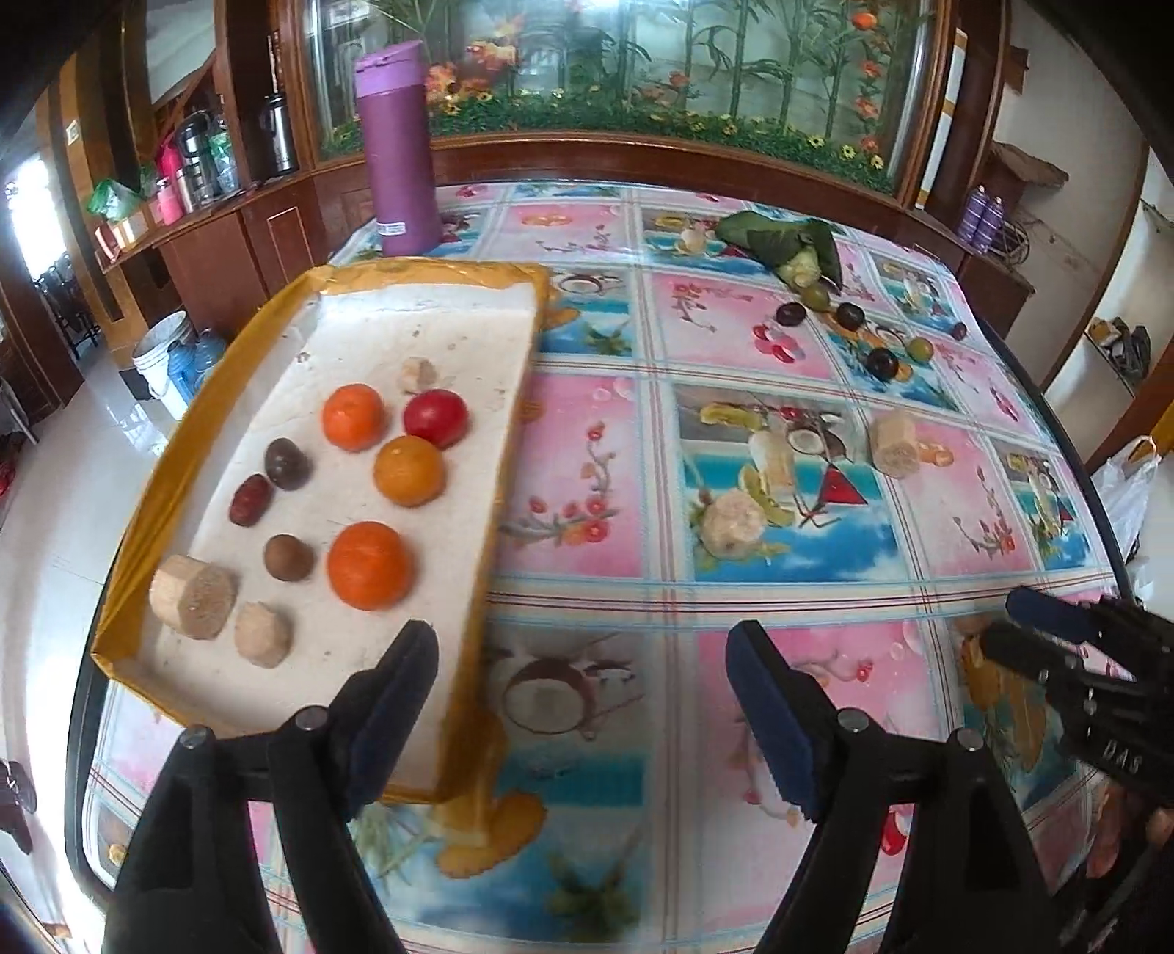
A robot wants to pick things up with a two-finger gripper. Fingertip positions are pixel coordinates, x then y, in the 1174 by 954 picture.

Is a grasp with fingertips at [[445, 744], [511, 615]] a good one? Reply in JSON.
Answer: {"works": false, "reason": "too_narrow"}

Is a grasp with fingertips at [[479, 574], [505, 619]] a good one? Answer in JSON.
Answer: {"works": false, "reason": "finger_hits_object"}

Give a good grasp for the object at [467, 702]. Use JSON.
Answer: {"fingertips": [[459, 590], [529, 605]]}

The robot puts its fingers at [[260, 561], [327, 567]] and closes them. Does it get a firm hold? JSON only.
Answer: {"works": true}

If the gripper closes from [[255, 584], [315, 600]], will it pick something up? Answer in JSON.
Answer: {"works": false, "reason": "slips"}

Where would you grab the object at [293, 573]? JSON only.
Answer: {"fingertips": [[264, 572], [323, 556]]}

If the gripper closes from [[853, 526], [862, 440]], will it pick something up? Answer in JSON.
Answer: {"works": false, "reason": "slips"}

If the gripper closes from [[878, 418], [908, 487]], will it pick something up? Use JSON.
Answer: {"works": true}

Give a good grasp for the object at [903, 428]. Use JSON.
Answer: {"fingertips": [[855, 418], [927, 485]]}

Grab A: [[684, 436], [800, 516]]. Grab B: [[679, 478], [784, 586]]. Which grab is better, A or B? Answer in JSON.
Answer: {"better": "B", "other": "misses"}

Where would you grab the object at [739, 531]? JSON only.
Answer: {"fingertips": [[686, 502], [774, 556]]}

